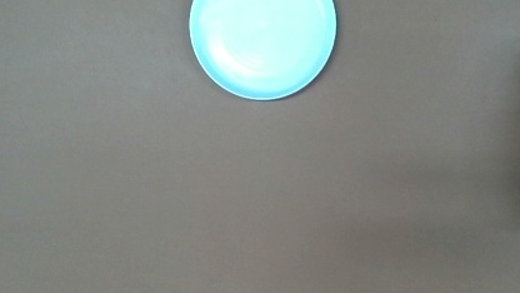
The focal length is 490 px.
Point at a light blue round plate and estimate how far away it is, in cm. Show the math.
Location: (261, 19)
Opposite edges: (190, 24), (335, 24)
Span in pixels = 335 - 190 = 145 px
Physical span ≈ 18.4 cm
Depth = focal length · physical span / span in pixels = 490 · 18.4 / 145 = 62.2 cm
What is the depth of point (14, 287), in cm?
68.7
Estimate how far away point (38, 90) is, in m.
0.649
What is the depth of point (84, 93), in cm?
64.7
